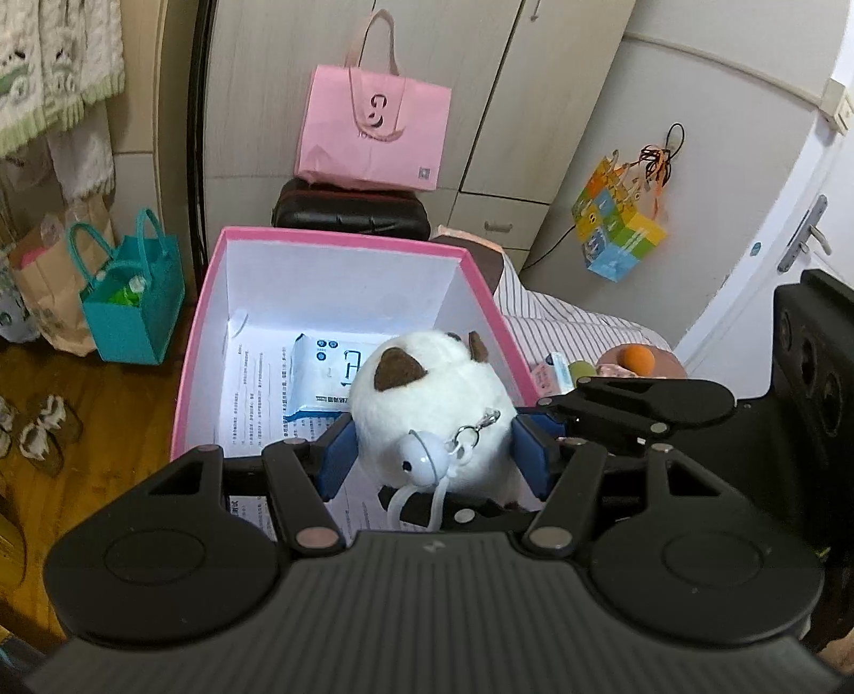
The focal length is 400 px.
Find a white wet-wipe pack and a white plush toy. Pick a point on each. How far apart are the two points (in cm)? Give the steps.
White wet-wipe pack: pixel (324, 362), depth ≈ 31.6 cm
White plush toy: pixel (422, 386), depth ≈ 13.8 cm
Offset across the image ≈ 8.4 cm
Depth offset = 31.6 - 13.8 = 17.8 cm
Straight-line distance = √(offset across the image² + depth offset²) = √(8.4² + 17.8²) = 19.7 cm
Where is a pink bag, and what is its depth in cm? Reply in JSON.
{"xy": [372, 131], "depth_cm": 78.0}
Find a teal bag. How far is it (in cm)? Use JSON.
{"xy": [128, 333], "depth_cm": 69.7}
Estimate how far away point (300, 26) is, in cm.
64.3
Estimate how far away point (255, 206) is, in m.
0.94
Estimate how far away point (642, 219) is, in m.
0.77
